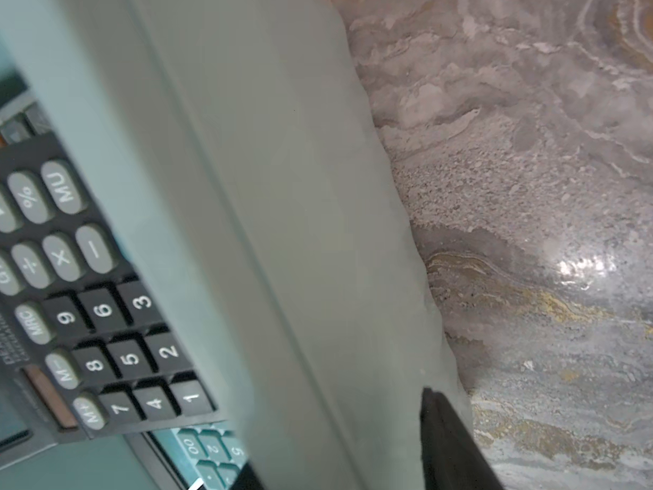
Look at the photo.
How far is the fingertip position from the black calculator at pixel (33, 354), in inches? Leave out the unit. 6.0
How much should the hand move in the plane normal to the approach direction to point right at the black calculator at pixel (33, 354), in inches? 5.6 to the left, 1.2 down
